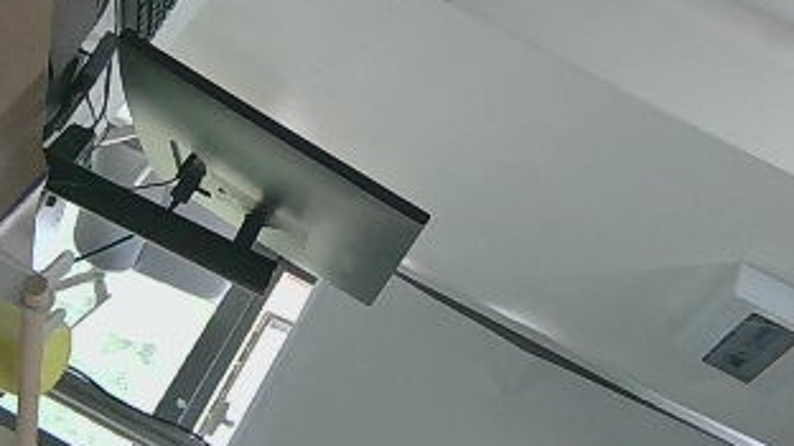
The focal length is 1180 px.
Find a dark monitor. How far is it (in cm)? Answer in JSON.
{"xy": [301, 202], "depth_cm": 114.9}
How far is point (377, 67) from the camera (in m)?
2.636
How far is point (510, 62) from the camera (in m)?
2.455
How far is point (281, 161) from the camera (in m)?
1.074
